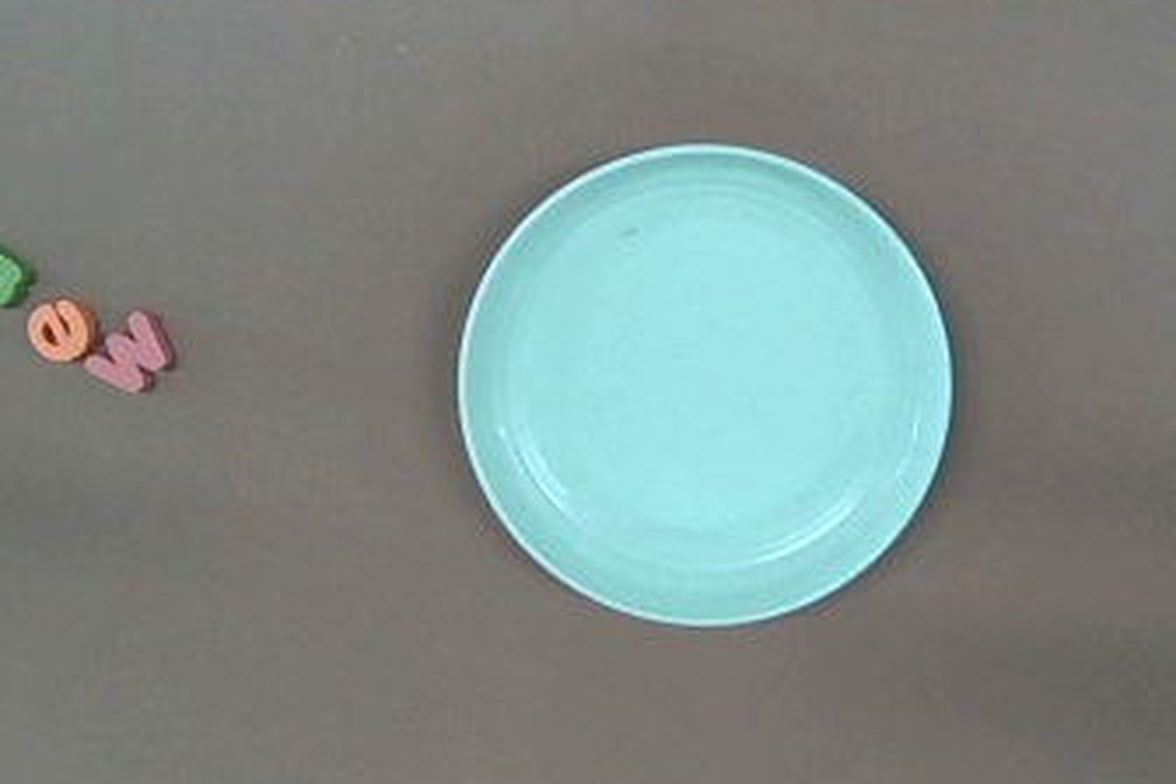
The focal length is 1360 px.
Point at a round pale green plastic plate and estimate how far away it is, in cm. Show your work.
Pixel: (705, 355)
Edge pixels: (489, 277), (921, 493)
Size in pixels = √((921 − 489)² + (493 − 277)²) = 483 px
Physical size ≈ 19.5 cm
Distance from the camera = focal length × physical size ÷ size in pixels = 1360 × 19.5 ÷ 483 = 54.9 cm
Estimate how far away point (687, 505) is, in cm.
58.0
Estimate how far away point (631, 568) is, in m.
0.579
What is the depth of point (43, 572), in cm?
60.3
